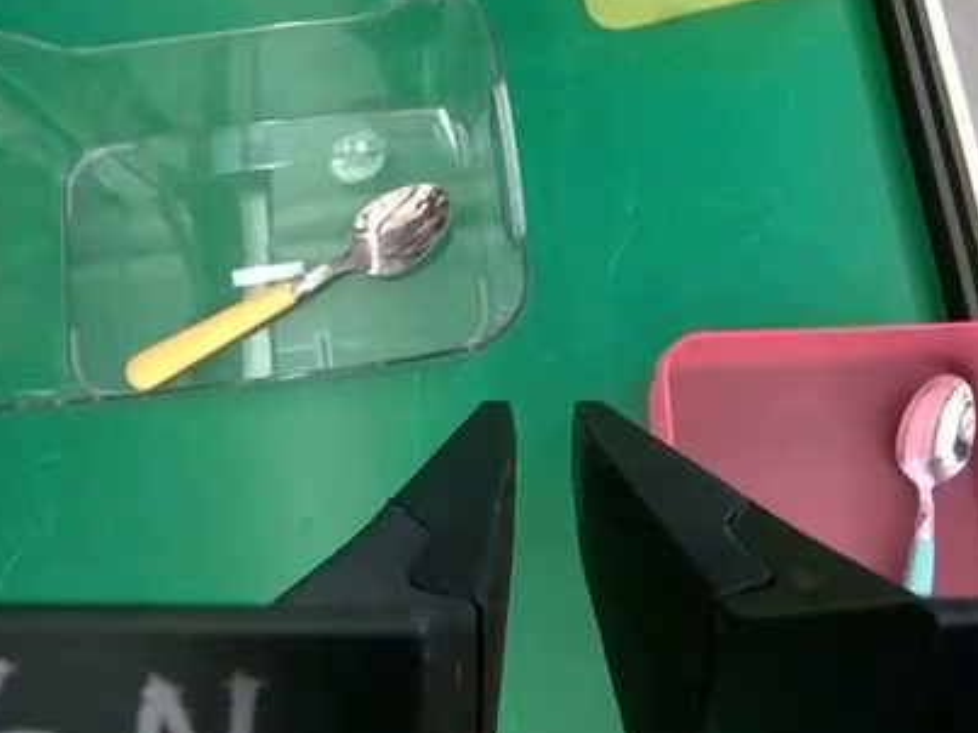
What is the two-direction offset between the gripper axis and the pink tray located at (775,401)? 14.6 cm to the right / 14.0 cm down
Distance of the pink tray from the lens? 42.5 cm
